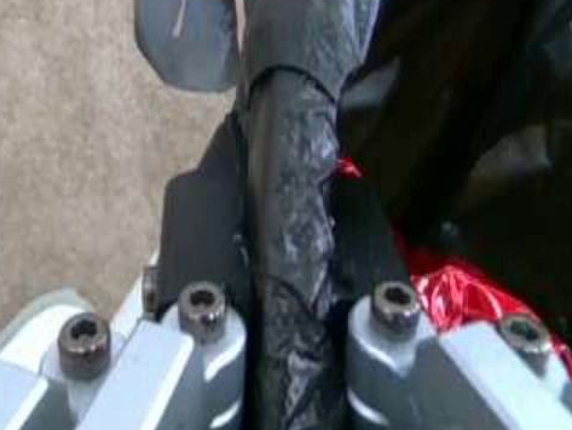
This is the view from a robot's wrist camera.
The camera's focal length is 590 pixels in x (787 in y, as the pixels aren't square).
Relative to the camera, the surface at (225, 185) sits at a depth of 4 inches.
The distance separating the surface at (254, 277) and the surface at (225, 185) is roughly 1 inch.
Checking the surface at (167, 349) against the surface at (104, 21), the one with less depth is the surface at (167, 349).
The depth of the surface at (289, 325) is 4 inches.
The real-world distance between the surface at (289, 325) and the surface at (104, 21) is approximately 21 inches.
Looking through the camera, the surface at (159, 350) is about 3 inches away.
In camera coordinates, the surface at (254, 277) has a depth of 4 inches.
